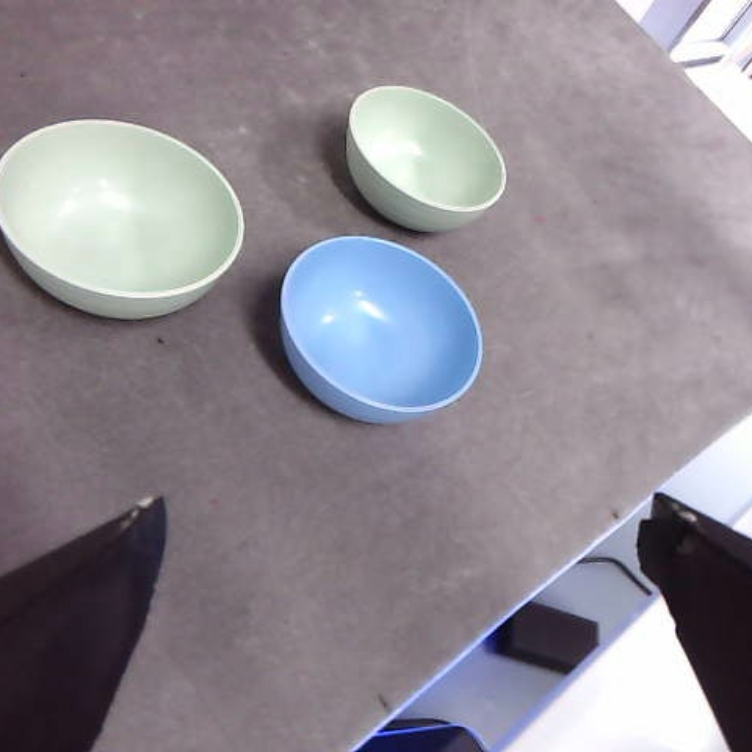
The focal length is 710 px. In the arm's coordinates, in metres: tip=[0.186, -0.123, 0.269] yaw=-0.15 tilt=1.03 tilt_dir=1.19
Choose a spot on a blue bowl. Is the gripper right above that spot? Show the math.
Blue bowl: at (381, 329)
Going straight down, the gripper lands: below the image
Gap right in the image ≈ 0.079 m
Gap up in the image ≈ 0.275 m
Image right, in the arm's axes = (cos(yaw), sin(yaw)) = (cos(-0.15), sin(-0.15)) = (0.989, -0.149)
Image up, in the arm's axes = (-sin(yaw), cos(yaw)) = (0.149, 0.989)
Move = gap right × image right + gap up × image up = 0.079 × (0.989, -0.149) + 0.275 × (0.149, 0.989) = (0.119, 0.260) m
Target = tip + move = (0.186, -0.123) + (0.119, 0.260) = (0.305, 0.137) m
Length of the move = √(0.119² + 0.260²) = 0.286 m
Lined up (within 0.02 m)? 0.286 ≥ 0.02, so no
